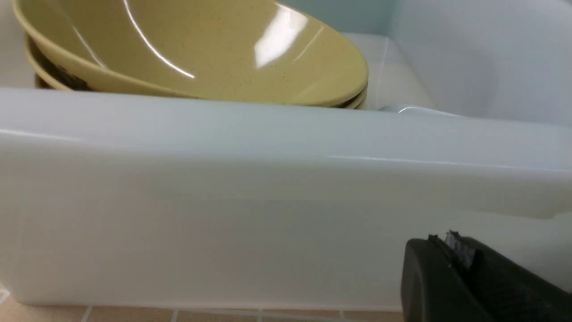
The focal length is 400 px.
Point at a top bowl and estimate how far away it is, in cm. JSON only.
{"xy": [247, 50], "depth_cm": 35.7}
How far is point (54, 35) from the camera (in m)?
0.236
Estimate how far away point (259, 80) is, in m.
0.340
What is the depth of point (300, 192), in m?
0.136
